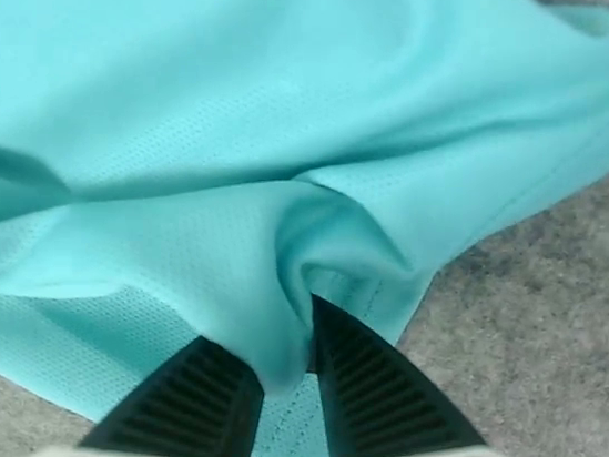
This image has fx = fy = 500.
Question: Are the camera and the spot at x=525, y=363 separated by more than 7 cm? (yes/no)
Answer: yes

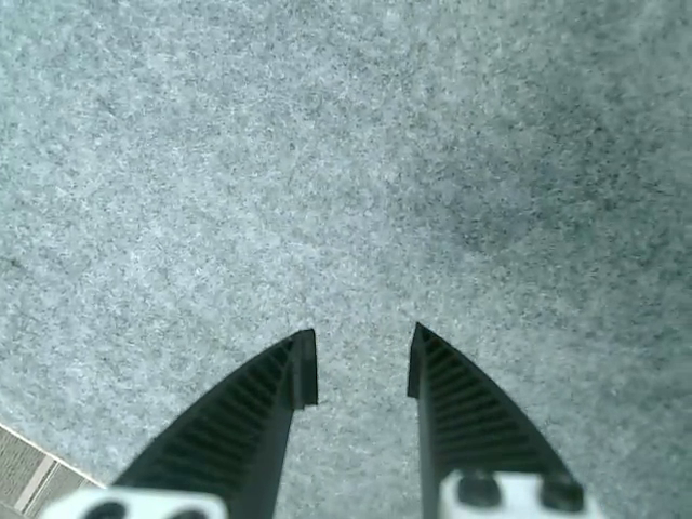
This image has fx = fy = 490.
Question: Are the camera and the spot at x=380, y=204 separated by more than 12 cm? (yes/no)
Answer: yes

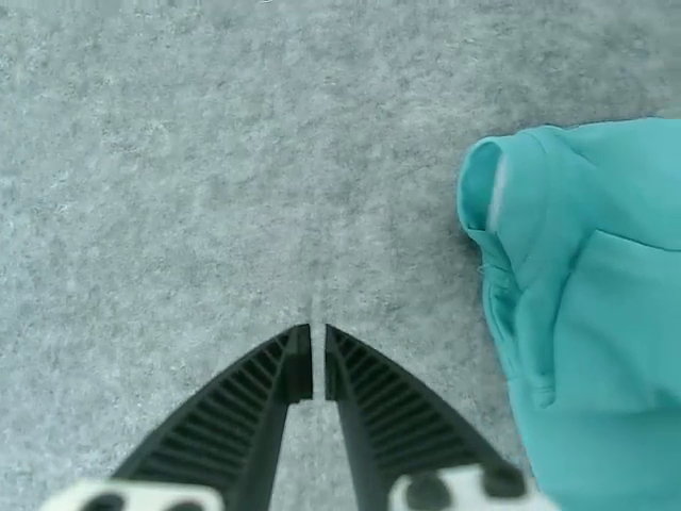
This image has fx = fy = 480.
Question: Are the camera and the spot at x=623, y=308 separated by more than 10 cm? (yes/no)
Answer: yes

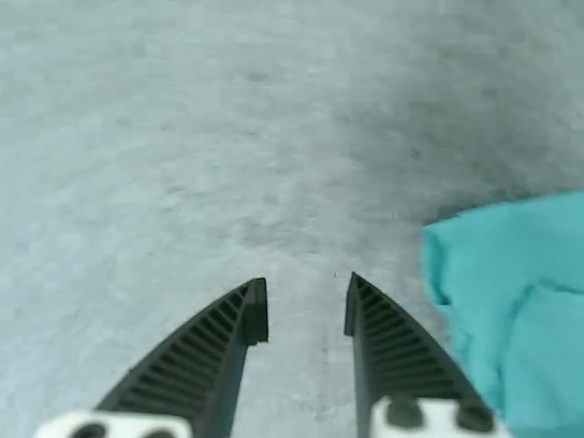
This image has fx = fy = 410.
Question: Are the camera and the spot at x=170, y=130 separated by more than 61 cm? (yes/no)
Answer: no

